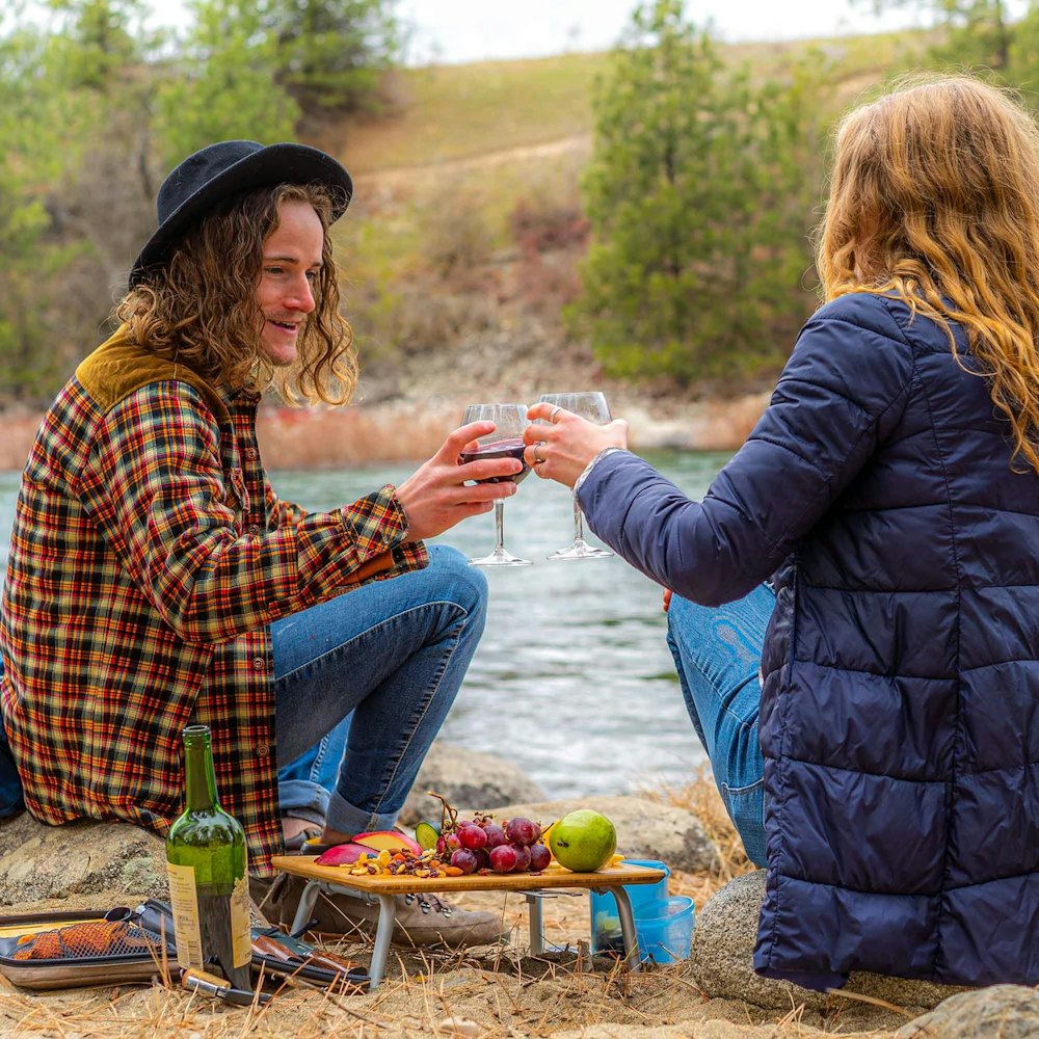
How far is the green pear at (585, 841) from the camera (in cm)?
238.7
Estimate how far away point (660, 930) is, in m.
2.637
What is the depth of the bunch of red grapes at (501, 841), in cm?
240.4
